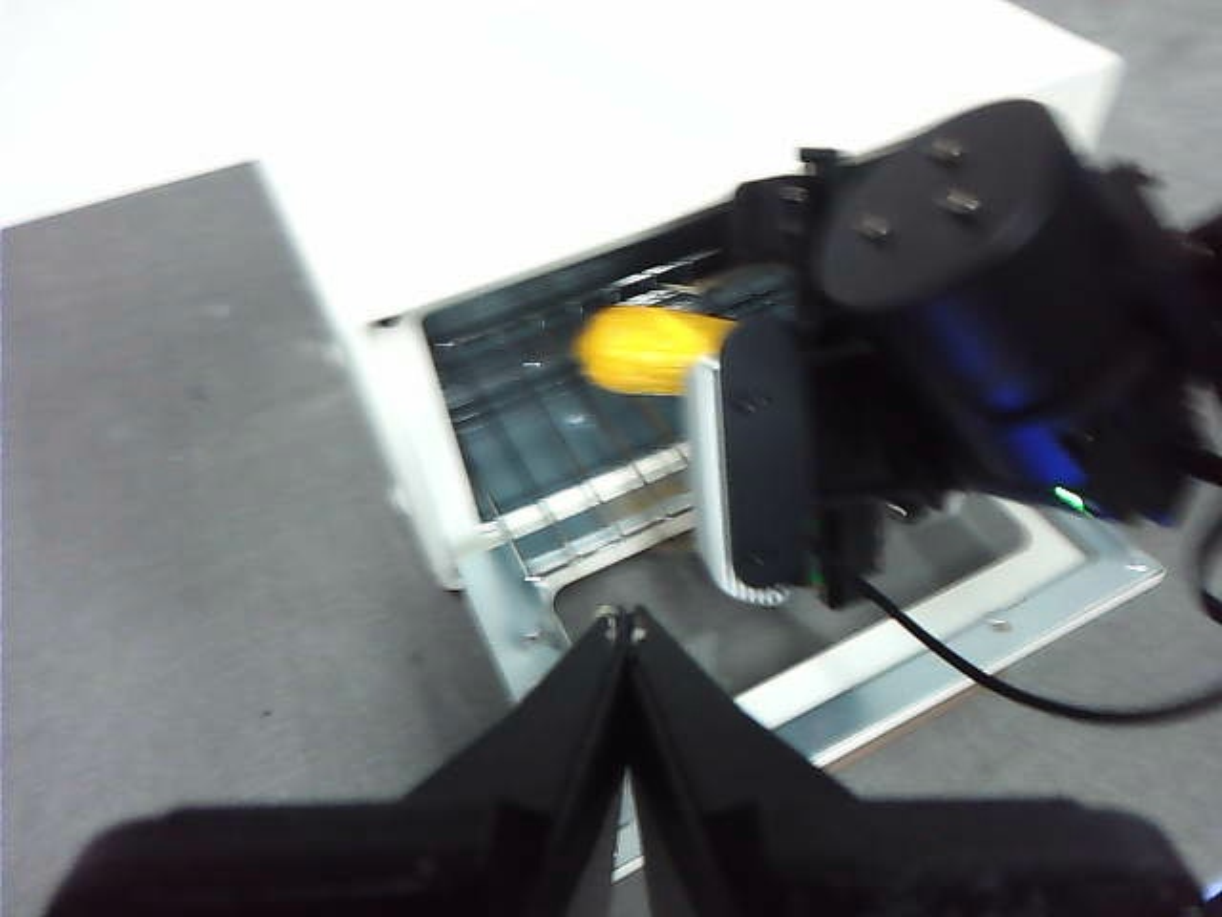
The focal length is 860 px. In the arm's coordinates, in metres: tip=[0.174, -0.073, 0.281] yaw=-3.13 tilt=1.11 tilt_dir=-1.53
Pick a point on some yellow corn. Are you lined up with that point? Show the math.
Yellow corn: at (652, 350)
Spot straight below the gripper: below the picture
Gap right in the picture ~ 0.004 m
Gap up in the picture ~ 0.246 m
Picture right, in the arm's axes = (cos(yaw), sin(yaw)) = (cos(-3.13), sin(-3.13)) = (-1.000, -0.012)
Picture up, in the arm's axes = (-sin(yaw), cos(yaw)) = (0.012, -1.000)
Move = gap right * picture right + gap up * picture up = 0.004 * (-1.000, -0.012) + 0.246 * (0.012, -1.000) = (-0.001, -0.246) m
Target = tip + move = (0.174, -0.073) + (-0.001, -0.246) = (0.173, -0.319) m
Length of the move = sqrt((-0.001)**2 + (-0.246)**2) = 0.246 m
Lined up (within 0.02 m)? 0.246 >= 0.02, so no
